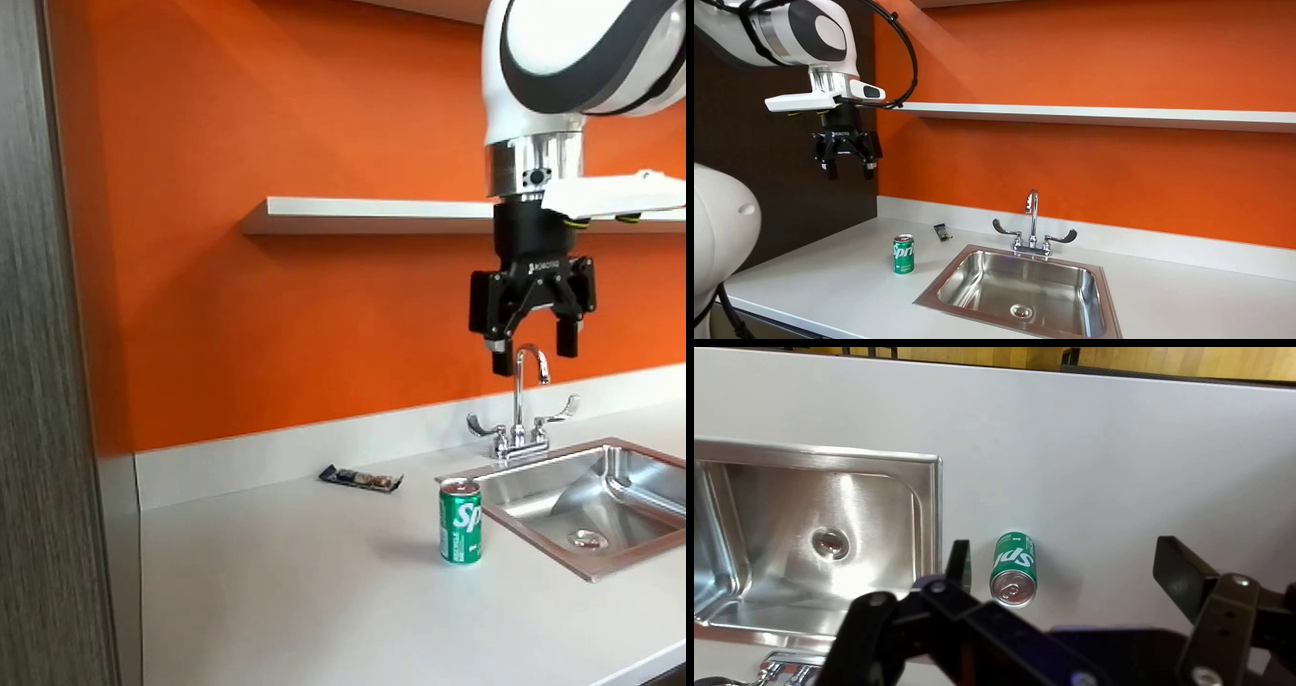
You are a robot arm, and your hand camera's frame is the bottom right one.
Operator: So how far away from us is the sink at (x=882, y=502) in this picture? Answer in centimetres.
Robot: Approximately 53.6 cm.
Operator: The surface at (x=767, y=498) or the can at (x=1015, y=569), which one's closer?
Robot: It looks like the can at (x=1015, y=569) is nearer.
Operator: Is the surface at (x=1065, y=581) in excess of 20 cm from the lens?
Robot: Yes
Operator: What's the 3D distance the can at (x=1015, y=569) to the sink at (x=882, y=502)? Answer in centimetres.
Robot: Roughly 24.7 cm.
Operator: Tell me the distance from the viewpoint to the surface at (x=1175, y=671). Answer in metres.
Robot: I'd estimate 0.074 m.
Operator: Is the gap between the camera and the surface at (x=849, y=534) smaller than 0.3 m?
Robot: No
